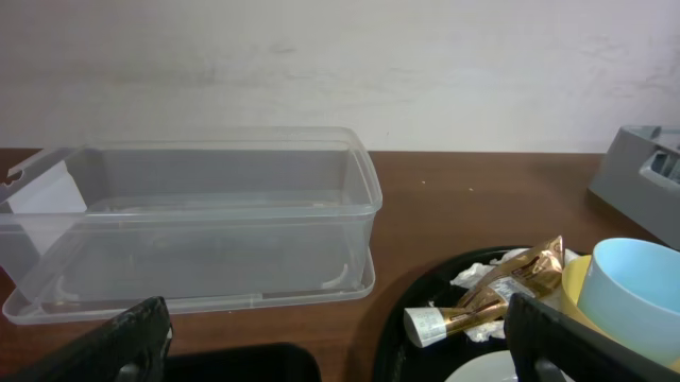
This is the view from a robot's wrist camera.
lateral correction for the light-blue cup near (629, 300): right
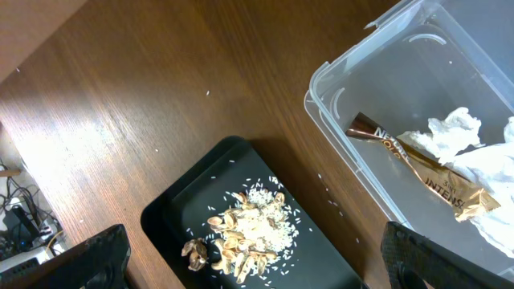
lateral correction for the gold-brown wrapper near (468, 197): right
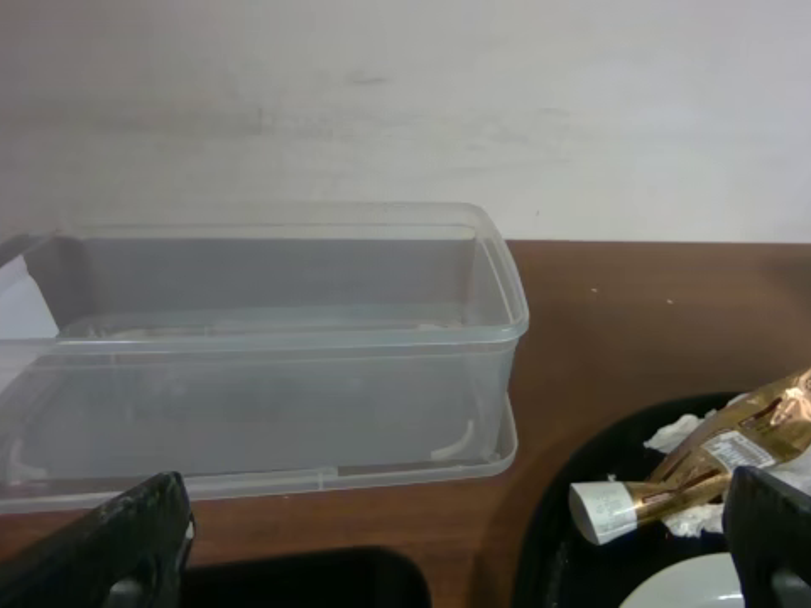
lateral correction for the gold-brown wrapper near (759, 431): right
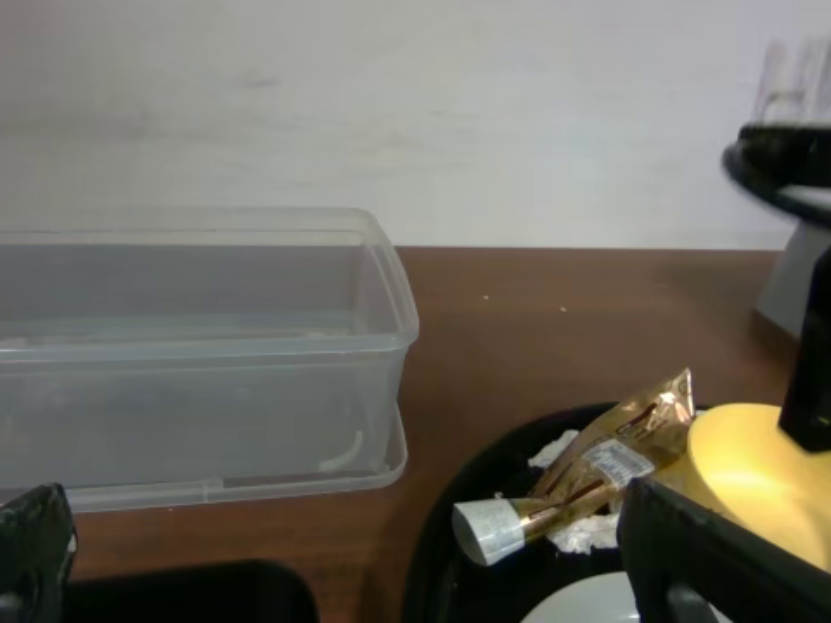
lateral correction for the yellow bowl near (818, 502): right
